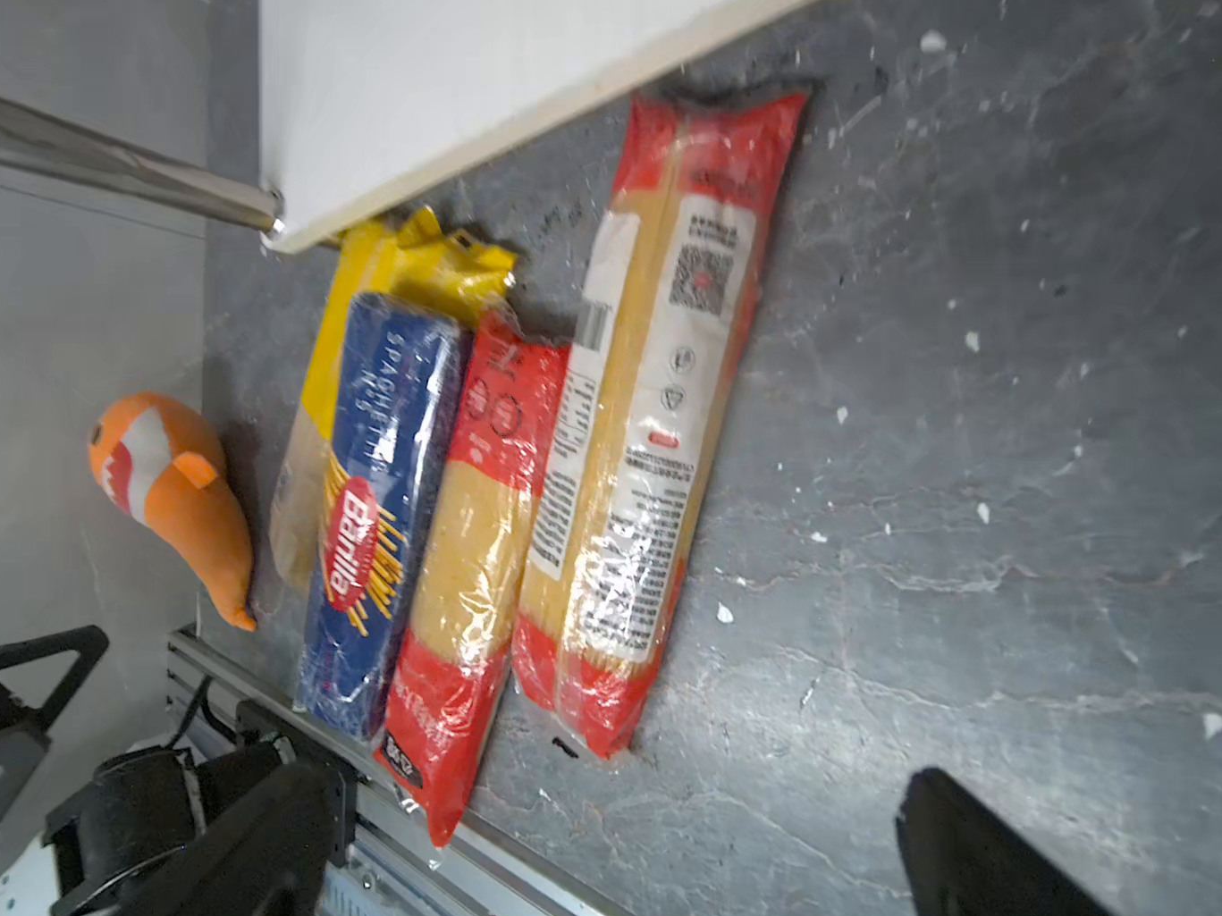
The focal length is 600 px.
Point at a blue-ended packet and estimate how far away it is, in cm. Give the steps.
Position in the image: (404, 347)
Opposite edges: (331, 724), (413, 306)
Size in pixels = √((413 - 331)² + (724 - 306)²) = 426 px
True size ≈ 25.8 cm
Depth = focal length × true size / size in pixels = 600 × 25.8 / 426 = 36.3 cm
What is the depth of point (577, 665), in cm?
28.6
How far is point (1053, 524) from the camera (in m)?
0.20
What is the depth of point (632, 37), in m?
0.22
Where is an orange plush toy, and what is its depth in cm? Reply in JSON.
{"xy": [160, 466], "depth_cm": 53.5}
